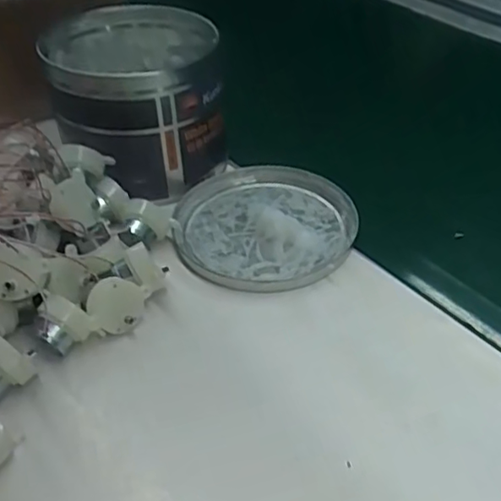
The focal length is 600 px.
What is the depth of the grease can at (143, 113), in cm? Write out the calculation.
Edges: (138, 3), (139, 198)
True size ~ 15.1 cm
Size in the image = sqrt((139 - 138)**2 + (198 - 3)**2) = 195 px
Distance from the camera = focal length * true size / size in the image = 600 * 15.1 / 195 = 46.5 cm
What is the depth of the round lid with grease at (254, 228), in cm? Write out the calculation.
Edges: (173, 228), (358, 228)
True size ~ 13.7 cm
Size in the image = 358 - 173 = 185 px
Distance from the camera = focal length * true size / size in the image = 600 * 13.7 / 185 = 44.4 cm
